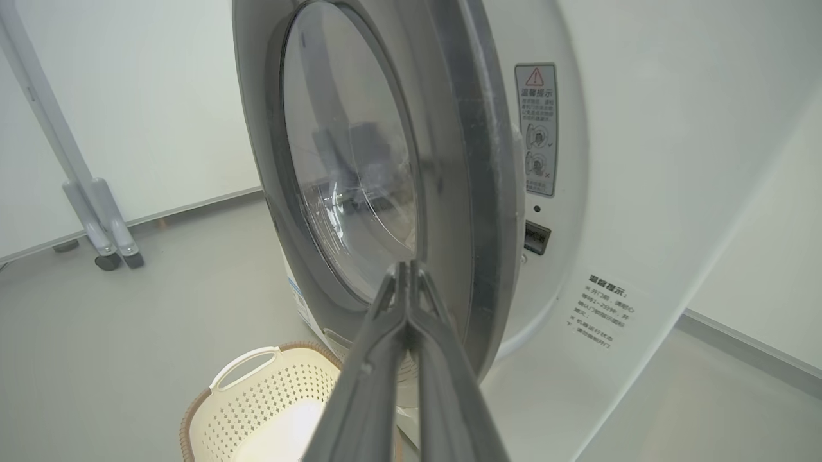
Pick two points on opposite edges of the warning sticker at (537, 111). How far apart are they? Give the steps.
Physical span ≈ 7.7 cm
Edges: (534, 64), (543, 195)
Span in pixels = √((543 − 534)² + (195 − 64)²) = 131 px
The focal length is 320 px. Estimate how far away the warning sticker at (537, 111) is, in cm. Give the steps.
Depth = focal length × physical span ÷ span in pixels = 320 × 7.7 ÷ 131 = 18.8 cm
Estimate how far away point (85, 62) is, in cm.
80.1
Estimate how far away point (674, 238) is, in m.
0.147
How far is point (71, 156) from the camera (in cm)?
86.2
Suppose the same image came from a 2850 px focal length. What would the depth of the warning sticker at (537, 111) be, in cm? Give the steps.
Depth = focal length × physical span ÷ span in pixels = 2850 × 7.7 ÷ 131 = 167.5 cm
